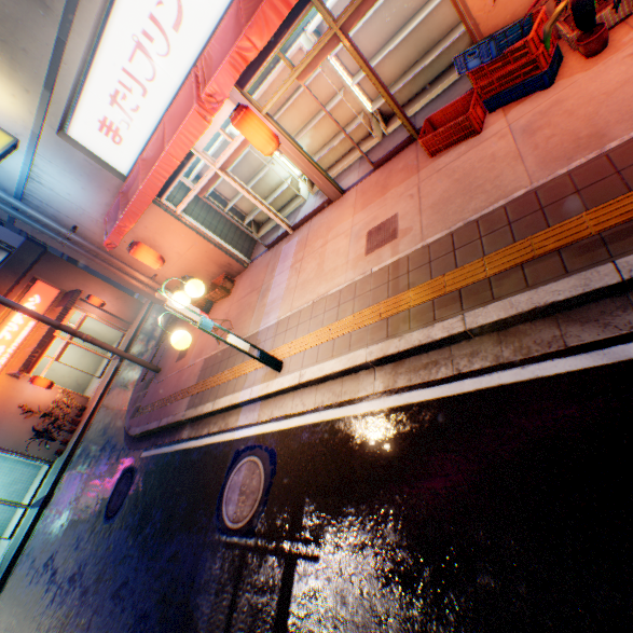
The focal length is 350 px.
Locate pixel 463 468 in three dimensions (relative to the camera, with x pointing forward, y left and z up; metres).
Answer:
(3.34, -1.40, -1.45)

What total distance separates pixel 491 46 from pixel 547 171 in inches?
73.0

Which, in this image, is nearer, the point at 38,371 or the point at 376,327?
the point at 376,327

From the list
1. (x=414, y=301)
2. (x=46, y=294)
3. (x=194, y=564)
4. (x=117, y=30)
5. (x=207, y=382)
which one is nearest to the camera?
(x=414, y=301)

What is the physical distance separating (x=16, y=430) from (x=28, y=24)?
16804mm

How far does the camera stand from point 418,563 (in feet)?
10.5

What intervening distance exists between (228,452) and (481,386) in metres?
4.74

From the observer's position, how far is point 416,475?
11.9ft

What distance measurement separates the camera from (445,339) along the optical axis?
13.2 feet

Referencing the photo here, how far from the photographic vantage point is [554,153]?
4184 millimetres

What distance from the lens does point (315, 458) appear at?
4.77 m

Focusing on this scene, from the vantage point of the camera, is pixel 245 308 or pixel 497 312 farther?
pixel 245 308

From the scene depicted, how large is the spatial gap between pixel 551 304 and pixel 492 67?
3833 millimetres

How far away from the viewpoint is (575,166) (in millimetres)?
3882

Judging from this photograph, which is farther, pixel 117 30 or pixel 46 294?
pixel 46 294

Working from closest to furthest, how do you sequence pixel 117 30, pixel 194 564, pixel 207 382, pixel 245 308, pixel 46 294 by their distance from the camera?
pixel 194 564
pixel 117 30
pixel 207 382
pixel 245 308
pixel 46 294

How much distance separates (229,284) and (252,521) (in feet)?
22.6

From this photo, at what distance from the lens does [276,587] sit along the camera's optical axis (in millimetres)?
4173

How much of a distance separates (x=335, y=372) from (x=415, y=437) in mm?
1569

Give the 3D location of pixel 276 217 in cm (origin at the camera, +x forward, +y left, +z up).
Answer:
(893, 104, 259)

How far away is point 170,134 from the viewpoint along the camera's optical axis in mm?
6570

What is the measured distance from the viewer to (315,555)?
158 inches

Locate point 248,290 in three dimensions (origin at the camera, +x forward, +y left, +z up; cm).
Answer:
(940, 186, 71)
